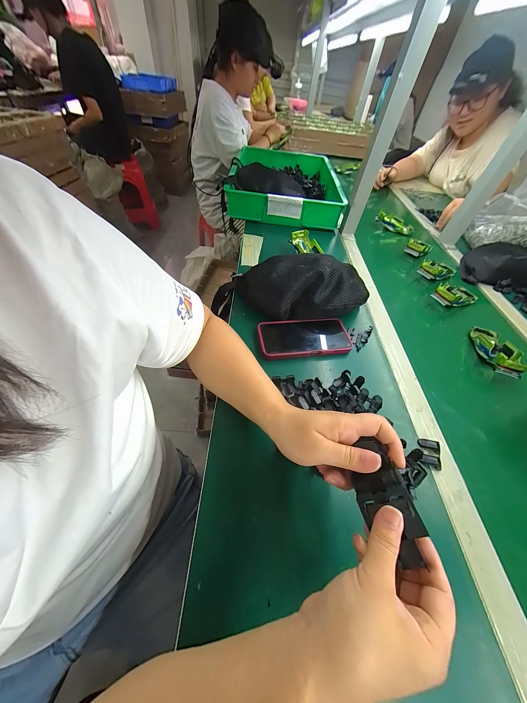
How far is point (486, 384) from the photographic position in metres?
0.47

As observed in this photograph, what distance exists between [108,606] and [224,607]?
9.21 inches

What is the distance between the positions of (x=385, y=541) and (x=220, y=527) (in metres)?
0.17

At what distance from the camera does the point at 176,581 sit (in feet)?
1.12

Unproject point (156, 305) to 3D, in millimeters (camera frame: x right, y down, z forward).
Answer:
(-110, -47, 238)

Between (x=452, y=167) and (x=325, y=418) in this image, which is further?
(x=452, y=167)

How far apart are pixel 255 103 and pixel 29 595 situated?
2573mm

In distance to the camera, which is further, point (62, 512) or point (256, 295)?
point (256, 295)

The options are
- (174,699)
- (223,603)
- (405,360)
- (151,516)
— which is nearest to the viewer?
(174,699)

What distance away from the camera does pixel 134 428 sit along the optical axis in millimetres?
248

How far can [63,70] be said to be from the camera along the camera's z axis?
1.19 metres

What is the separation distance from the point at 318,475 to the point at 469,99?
1.35m

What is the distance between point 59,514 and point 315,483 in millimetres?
254

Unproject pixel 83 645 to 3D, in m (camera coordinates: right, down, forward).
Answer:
(-0.247, 0.404, 0.319)

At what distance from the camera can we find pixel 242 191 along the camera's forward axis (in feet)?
2.17

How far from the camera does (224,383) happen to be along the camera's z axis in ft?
1.04

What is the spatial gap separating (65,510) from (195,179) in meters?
1.40

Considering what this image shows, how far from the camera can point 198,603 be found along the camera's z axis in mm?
217

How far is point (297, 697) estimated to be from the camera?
5.29 inches

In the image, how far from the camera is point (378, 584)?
156 mm

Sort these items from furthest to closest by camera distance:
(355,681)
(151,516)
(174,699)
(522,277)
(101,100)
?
(101,100), (522,277), (151,516), (174,699), (355,681)

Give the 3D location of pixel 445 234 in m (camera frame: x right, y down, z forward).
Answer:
(0.594, -0.381, 0.753)

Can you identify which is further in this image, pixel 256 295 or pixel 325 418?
pixel 256 295
